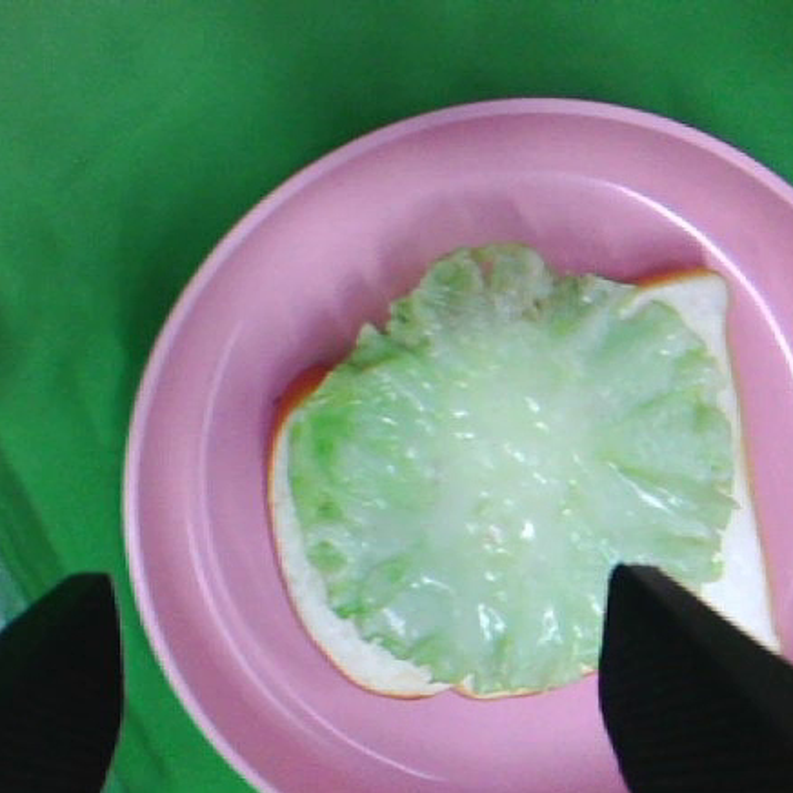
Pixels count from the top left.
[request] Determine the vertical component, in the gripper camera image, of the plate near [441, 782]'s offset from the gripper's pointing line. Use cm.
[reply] Down 12.5 cm.
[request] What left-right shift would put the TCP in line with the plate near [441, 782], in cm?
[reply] Right 2.6 cm.
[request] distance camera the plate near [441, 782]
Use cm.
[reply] 26.2 cm.
